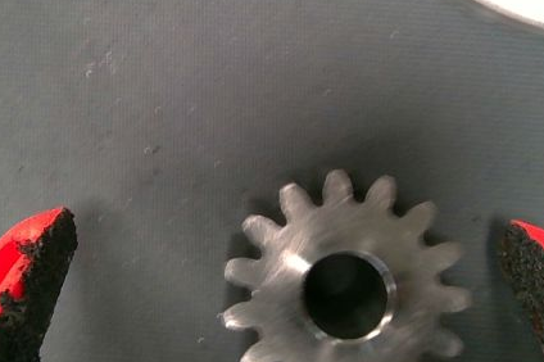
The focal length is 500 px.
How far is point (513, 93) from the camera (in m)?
0.108
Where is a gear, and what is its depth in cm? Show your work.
Pixel: (384, 304)
Edge pixels: (249, 290), (468, 296)
Apparent size = sqrt((468 - 249)^2 + (296 - 290)^2) = 219 px
True size ≈ 3.6 cm
Distance = focal length * true size / apparent size = 500 * 3.6 / 219 = 8.2 cm
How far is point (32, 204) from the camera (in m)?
0.109
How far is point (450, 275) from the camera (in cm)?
10.6
